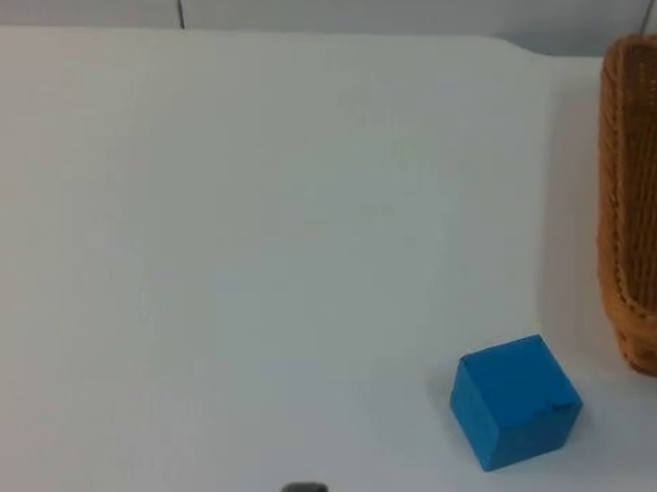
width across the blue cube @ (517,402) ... 6.9 cm.
